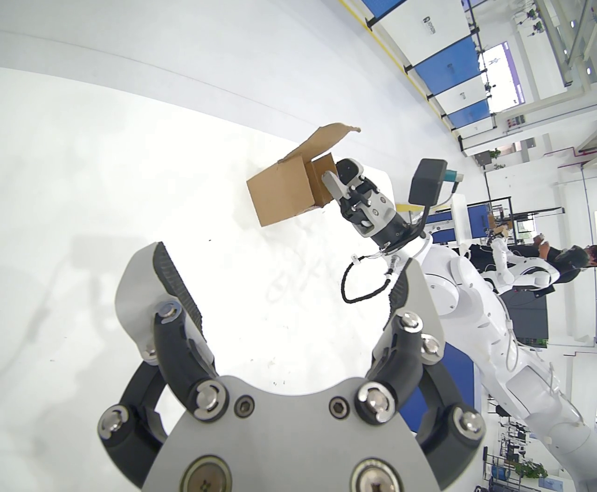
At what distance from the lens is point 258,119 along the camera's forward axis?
1328mm

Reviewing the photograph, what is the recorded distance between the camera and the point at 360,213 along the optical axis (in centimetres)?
33.0

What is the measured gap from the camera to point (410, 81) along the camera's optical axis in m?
3.726

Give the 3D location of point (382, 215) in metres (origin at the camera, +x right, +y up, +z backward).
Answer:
(0.136, 0.055, -0.331)

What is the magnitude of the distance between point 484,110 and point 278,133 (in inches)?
235.91

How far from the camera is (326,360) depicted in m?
0.460

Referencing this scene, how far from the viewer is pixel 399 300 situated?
9.8cm

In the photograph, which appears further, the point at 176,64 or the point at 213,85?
the point at 213,85

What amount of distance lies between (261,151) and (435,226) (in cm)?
237.0

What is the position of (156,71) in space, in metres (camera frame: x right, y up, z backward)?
(-0.598, 0.803, -0.932)

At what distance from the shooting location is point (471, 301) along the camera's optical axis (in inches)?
12.65

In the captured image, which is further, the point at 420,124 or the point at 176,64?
the point at 420,124

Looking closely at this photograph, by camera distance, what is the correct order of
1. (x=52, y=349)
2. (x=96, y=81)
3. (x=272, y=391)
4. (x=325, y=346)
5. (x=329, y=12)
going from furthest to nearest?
(x=329, y=12)
(x=96, y=81)
(x=325, y=346)
(x=272, y=391)
(x=52, y=349)

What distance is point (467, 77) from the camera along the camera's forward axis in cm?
380.8

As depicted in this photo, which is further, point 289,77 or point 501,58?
point 501,58

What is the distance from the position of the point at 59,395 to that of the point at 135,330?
228 millimetres

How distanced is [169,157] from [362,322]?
54.2 centimetres

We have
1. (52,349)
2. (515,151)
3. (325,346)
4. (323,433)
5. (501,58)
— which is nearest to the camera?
(323,433)

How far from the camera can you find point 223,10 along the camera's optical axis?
120.6 centimetres

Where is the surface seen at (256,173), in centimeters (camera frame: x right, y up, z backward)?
(-6.0, 13.5, -38.5)

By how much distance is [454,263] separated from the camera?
1.073ft

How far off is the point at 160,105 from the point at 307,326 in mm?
423

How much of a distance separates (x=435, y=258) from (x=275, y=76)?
66.01 inches
